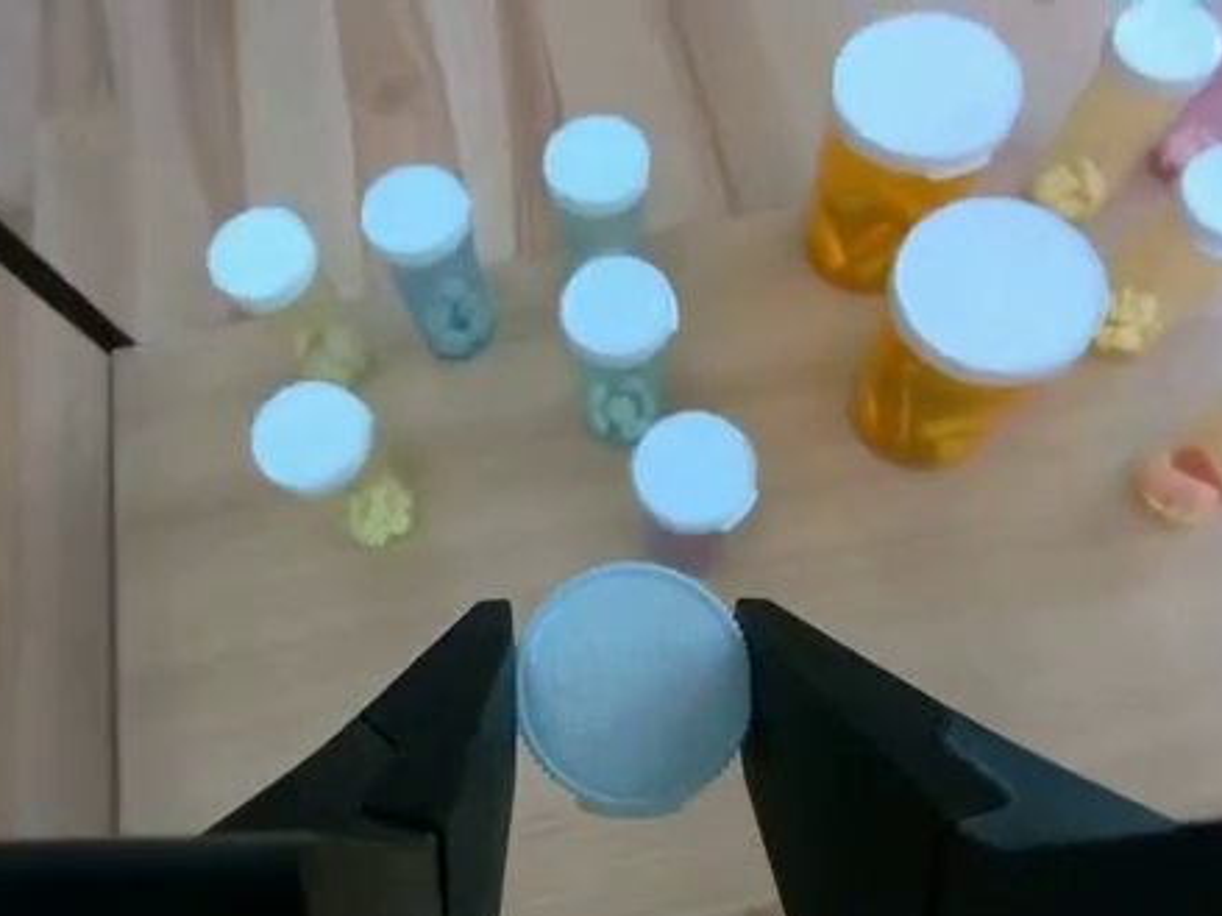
the small bottle near 413,204 how wide
[A] 121 millimetres
[B] 69 millimetres
[C] 39 millimetres
[D] 23 millimetres
D
What's the straight distance from the pale blue-capped bottle near 616,302 over to the small bottle near 413,204?
[A] 58 millimetres
[B] 40 millimetres
[C] 84 millimetres
A
To grasp the white cap near 1000,282, what opening width is needed?
[A] 26 millimetres
[B] 45 millimetres
[C] 78 millimetres
B
Quick one: depth of the white cap near 1000,282?
[A] 197 millimetres
[B] 339 millimetres
[C] 585 millimetres
[D] 1008 millimetres
A
what depth is the small bottle near 413,204 at
[A] 224 millimetres
[B] 414 millimetres
A
